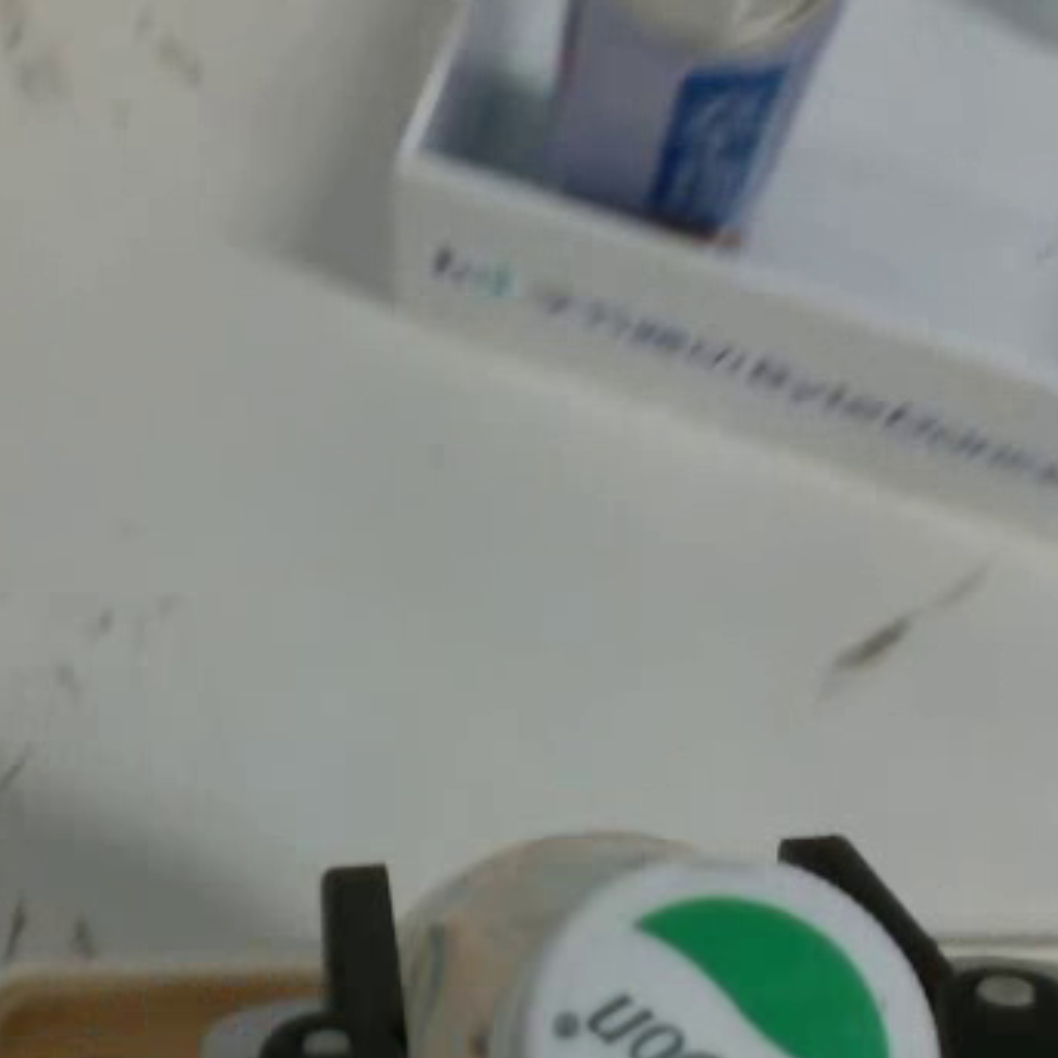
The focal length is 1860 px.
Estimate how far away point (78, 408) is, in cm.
47.0
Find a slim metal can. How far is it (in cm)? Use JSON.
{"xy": [677, 90], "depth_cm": 34.9}
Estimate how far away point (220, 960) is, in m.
0.441
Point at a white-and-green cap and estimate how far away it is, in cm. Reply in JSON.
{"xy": [717, 1050], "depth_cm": 14.7}
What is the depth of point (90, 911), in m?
0.449
